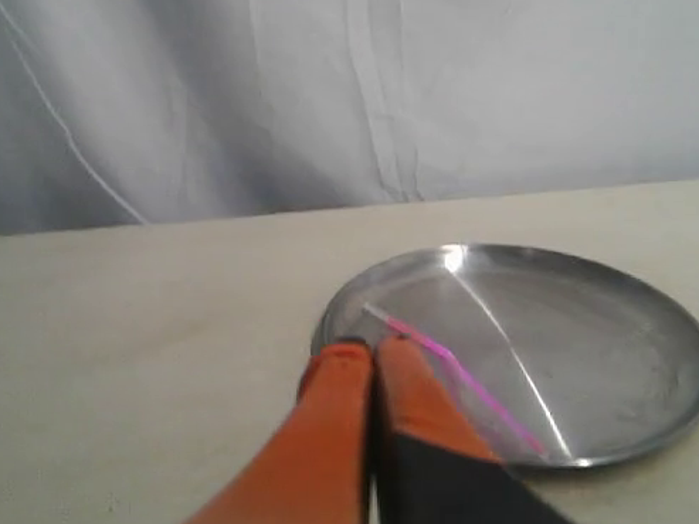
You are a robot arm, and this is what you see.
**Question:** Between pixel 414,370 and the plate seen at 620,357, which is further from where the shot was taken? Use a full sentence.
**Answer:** Between pixel 414,370 and the plate seen at 620,357, the one that lies farther from the camera is the plate seen at 620,357.

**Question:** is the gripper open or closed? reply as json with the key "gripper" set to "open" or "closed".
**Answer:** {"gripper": "closed"}

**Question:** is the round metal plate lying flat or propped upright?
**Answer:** it's lying flat on the table.

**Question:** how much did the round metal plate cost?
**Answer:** can't tell from a photo

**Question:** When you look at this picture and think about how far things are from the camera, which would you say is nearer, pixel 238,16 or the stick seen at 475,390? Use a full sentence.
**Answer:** From the camera's viewpoint, the closer of pixel 238,16 and the stick seen at 475,390 is the stick seen at 475,390.

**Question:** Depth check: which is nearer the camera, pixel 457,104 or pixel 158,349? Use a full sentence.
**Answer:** Measured from the camera, the closer of pixel 457,104 and pixel 158,349 is pixel 158,349.

